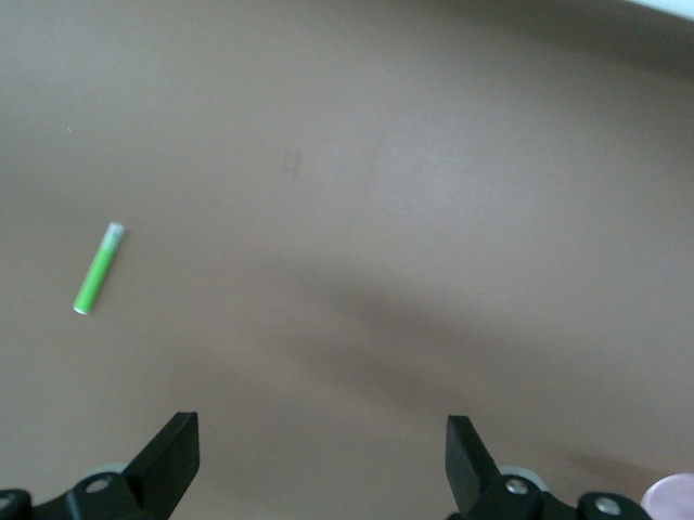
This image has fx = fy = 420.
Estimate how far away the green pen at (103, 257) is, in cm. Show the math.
Real span ≈ 13.6 cm
Endpoints: (79, 313), (119, 223)
Apparent span = √((119 - 79)² + (313 - 223)²) = 98 px
Depth = focal length × real span / apparent span = 420 × 13.6 / 98 = 58.3 cm
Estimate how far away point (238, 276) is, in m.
0.526
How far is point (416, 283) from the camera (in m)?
0.490
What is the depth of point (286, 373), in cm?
52.6
